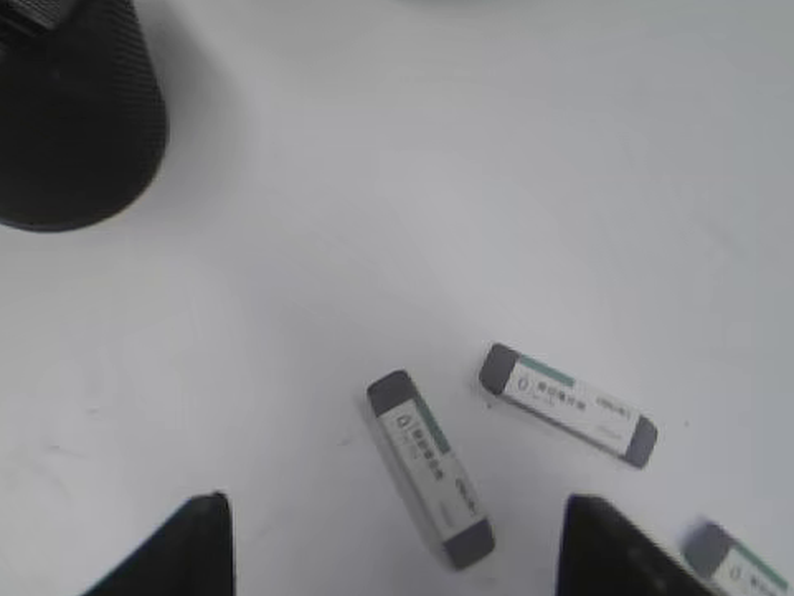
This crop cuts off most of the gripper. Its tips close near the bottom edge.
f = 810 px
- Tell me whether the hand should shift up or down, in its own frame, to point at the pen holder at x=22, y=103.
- up
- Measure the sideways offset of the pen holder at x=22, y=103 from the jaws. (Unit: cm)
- left by 9.4cm
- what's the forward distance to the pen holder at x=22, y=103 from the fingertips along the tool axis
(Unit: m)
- 0.118m
